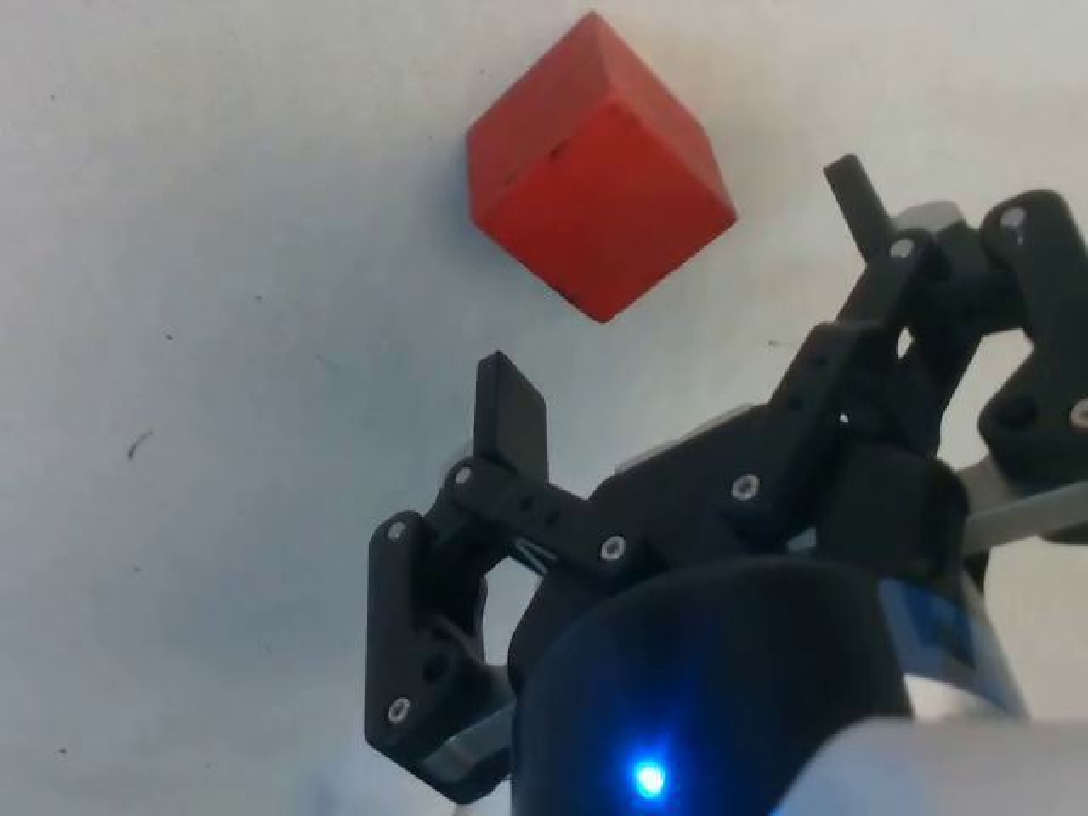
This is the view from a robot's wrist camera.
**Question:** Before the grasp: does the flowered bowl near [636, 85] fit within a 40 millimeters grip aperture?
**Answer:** not found

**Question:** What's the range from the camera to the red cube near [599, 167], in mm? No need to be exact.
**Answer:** 250

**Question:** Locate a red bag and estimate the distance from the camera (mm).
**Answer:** no red bag visible

